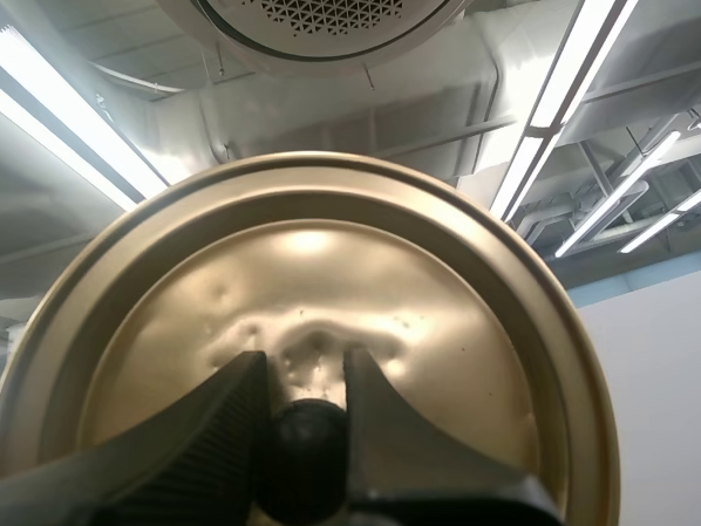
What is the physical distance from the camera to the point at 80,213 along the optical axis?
2.21 meters

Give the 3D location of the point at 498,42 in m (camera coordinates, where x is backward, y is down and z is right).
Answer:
(-1.988, -0.981, 0.659)

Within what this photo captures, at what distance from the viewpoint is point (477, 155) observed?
242.3cm

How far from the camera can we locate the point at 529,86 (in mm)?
2063

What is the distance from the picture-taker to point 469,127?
87.11 inches

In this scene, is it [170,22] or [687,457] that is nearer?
[687,457]

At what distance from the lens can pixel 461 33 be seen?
2007 mm

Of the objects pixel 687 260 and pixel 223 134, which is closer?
pixel 223 134

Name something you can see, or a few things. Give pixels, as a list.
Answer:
- golden lid (327, 259)

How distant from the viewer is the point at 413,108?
6.590 feet

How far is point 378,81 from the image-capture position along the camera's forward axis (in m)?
1.96

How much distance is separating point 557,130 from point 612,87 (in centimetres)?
51.4

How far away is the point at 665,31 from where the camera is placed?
199.1 cm

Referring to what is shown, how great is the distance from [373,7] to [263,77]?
80.9 centimetres

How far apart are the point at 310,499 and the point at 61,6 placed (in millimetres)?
2523

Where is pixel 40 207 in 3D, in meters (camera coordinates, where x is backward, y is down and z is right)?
(-2.128, -0.258, -1.448)

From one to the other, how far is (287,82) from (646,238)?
14.671ft

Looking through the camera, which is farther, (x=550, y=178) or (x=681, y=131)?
(x=550, y=178)
